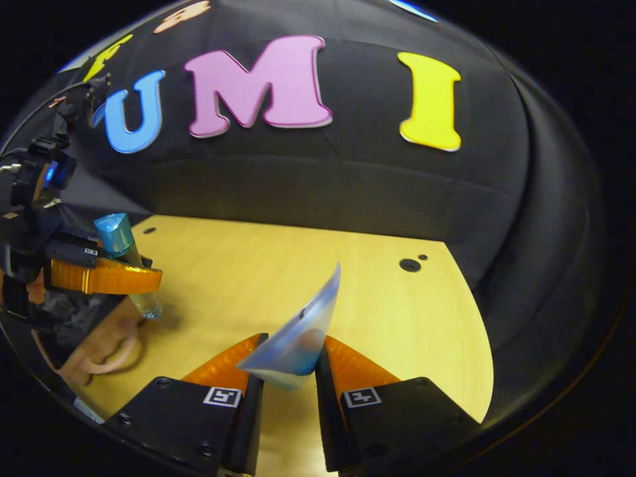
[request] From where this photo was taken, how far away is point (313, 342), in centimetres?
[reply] roughly 9.7 centimetres
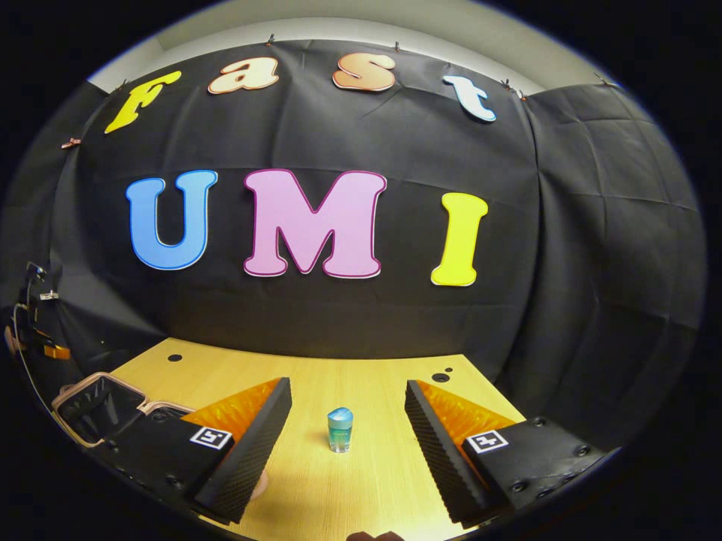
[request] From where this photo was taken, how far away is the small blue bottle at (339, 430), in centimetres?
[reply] roughly 30.9 centimetres
